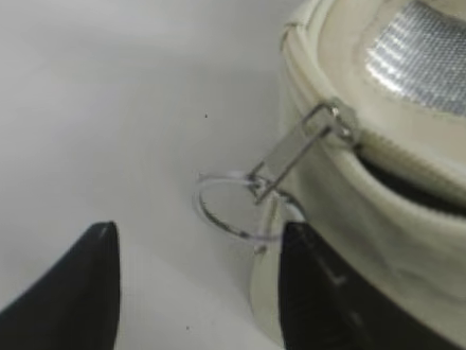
fingertip distance (the zipper at pixel x=336, y=124) (millimetres): 46
the silver slider at pixel x=299, y=154 lateral displacement relative to the gripper (millimetres; positive means right): 25
gripper advance to level with the silver slider at pixel x=299, y=154 (millimetres): 18
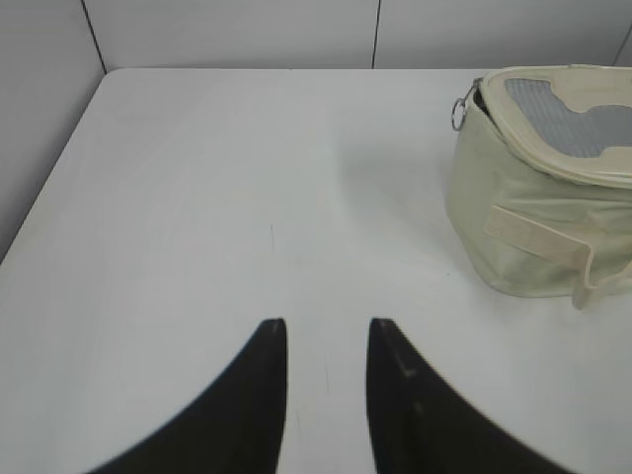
fingertip distance (the bag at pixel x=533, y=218) (millimetres): 265
